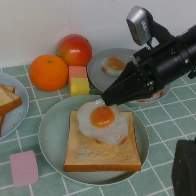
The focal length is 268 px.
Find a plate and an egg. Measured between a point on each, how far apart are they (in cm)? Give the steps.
Plate: pixel (52, 136), depth ≈ 47.2 cm
Egg: pixel (103, 122), depth ≈ 42.1 cm
Offset across the image ≈ 9.2 cm
Depth offset = 47.2 - 42.1 = 5.1 cm
Distance = sqrt(offset across the image^2 + depth offset^2) = sqrt(9.2^2 + 5.1^2) = 10.5 cm
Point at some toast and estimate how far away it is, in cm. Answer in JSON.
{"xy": [100, 154], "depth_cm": 40.2}
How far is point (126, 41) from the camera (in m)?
0.670
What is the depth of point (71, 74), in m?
0.539
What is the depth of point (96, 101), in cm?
45.4
